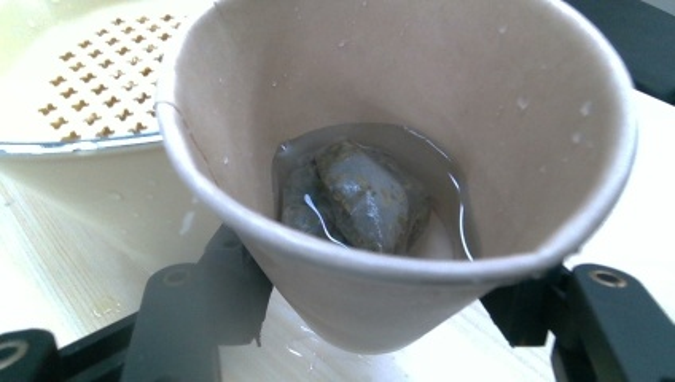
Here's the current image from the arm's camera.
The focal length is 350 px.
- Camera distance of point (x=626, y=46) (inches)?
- 31.8 in
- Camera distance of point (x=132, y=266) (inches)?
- 8.3 in
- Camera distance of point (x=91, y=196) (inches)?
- 4.7 in
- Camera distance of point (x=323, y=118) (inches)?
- 4.2 in
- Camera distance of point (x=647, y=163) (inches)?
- 10.4 in
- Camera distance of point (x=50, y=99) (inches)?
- 5.8 in
